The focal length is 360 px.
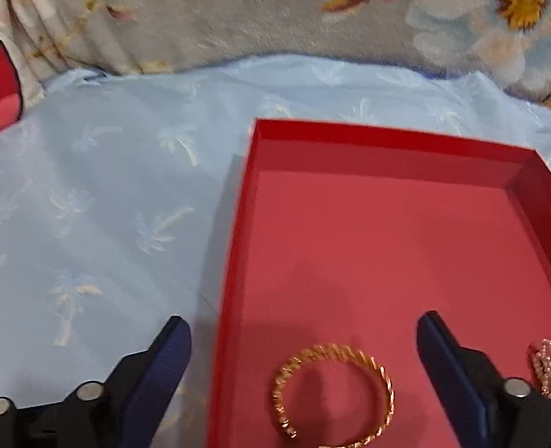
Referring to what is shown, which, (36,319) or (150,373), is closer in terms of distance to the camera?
(150,373)

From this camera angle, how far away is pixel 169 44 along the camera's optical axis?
0.37 m

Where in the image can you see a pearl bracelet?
[548, 369]

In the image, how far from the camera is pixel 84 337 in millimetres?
180

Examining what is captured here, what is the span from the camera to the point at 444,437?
145 mm

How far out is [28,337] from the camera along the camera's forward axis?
0.571ft

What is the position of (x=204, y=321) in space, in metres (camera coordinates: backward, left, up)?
(-0.193, 0.040, -0.055)

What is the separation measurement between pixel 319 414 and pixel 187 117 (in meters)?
0.26

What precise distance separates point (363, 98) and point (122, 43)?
0.30 meters

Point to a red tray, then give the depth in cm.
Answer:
[393, 146], 25.8 cm

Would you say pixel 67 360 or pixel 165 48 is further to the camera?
pixel 165 48

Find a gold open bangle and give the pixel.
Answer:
(332, 395)

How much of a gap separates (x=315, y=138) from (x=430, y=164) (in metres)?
0.10

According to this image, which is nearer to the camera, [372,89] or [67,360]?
[67,360]

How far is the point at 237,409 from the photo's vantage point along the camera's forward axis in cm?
15.8

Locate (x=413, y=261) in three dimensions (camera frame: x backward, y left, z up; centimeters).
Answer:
(-22.3, -9.1, -2.5)

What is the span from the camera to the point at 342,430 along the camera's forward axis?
15.2cm

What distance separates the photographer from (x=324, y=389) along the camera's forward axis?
6.56 inches

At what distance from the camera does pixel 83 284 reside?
20.4 cm

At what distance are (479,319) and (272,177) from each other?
182 millimetres
